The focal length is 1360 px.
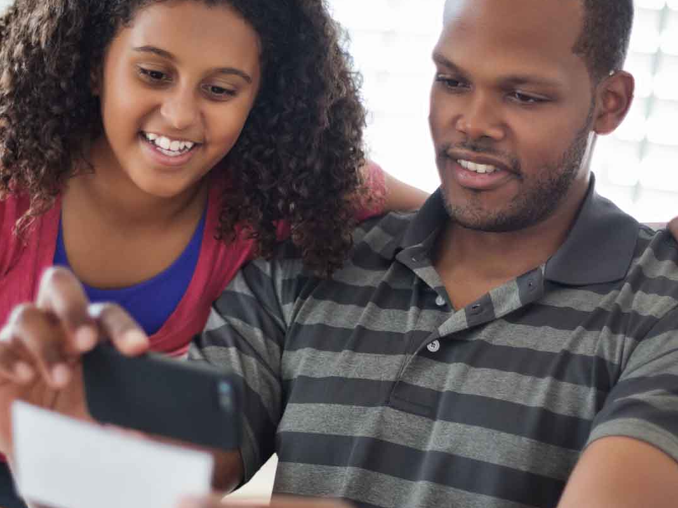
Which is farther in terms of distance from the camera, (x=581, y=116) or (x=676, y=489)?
(x=581, y=116)

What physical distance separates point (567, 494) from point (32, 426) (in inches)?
17.7

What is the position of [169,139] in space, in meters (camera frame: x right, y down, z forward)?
(-0.16, -0.11, 1.27)

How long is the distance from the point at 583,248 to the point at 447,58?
0.73 ft

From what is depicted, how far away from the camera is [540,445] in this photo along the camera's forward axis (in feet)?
4.04

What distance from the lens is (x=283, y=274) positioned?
1407 millimetres

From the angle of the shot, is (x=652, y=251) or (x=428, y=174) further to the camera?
(x=428, y=174)

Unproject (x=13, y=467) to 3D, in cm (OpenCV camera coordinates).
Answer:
(-21, 14, 88)

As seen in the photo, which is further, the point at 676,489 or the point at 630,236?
the point at 630,236

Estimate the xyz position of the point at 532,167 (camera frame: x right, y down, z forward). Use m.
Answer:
(0.18, -0.08, 1.33)

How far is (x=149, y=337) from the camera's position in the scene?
1.41 m

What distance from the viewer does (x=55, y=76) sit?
1.39 metres

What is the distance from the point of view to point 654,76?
272 centimetres

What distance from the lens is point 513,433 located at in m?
1.24

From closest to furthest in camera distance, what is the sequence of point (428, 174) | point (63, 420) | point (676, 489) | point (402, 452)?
point (63, 420)
point (676, 489)
point (402, 452)
point (428, 174)

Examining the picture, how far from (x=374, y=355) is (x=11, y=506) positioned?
55 centimetres

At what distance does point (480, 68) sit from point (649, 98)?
150cm

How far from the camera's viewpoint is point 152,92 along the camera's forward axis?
1280mm

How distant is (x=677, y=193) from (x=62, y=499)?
213cm

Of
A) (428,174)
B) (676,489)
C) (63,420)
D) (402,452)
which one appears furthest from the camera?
(428,174)

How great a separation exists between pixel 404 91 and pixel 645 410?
6.45ft

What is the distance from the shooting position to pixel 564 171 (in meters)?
1.35

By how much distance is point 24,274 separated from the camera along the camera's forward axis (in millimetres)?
1384
